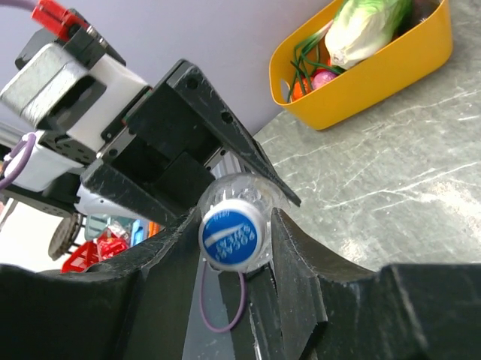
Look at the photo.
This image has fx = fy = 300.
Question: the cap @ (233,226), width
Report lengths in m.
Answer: 0.030 m

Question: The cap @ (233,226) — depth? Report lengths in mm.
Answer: 134 mm

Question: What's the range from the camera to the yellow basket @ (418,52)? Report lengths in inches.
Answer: 17.8 in

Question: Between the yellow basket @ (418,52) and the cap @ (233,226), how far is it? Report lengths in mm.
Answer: 472 mm

